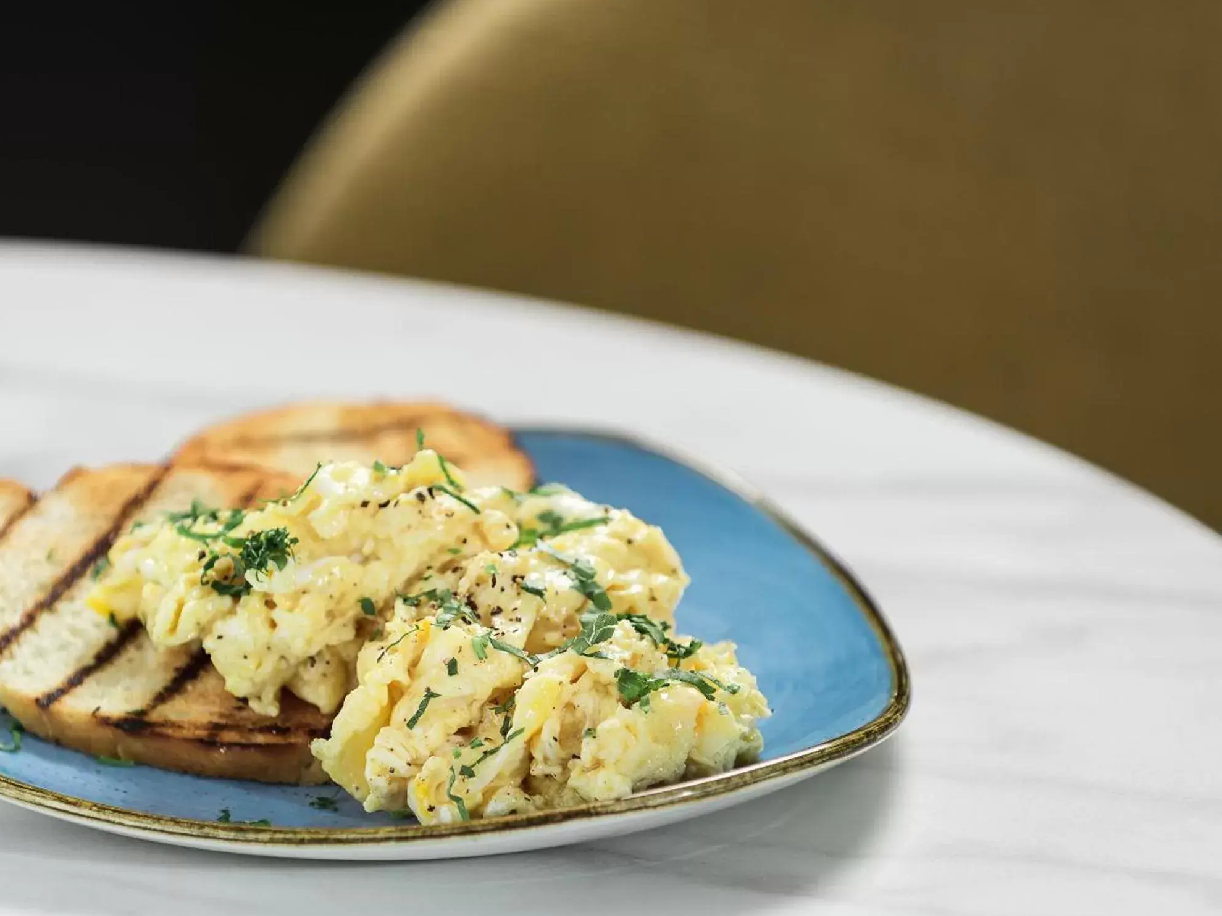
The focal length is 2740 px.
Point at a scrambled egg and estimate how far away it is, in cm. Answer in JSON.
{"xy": [449, 638], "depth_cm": 62.6}
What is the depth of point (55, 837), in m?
0.647
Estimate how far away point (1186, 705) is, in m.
0.720
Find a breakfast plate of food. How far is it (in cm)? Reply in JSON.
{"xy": [375, 643], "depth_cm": 64.6}
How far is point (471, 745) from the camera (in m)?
0.620
